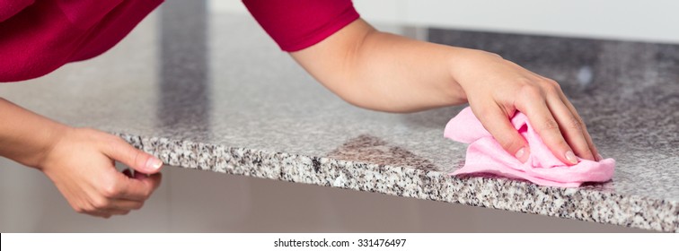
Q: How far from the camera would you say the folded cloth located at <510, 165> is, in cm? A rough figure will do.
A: About 175 cm.
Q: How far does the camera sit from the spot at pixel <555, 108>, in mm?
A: It's roughly 1750 mm from the lens.
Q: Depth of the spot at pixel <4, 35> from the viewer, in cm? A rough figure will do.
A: The spot at pixel <4, 35> sits about 195 cm away.
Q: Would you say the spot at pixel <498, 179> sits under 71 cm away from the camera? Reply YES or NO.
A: NO
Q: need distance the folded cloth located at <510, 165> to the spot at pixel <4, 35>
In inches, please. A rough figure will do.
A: About 26 in.
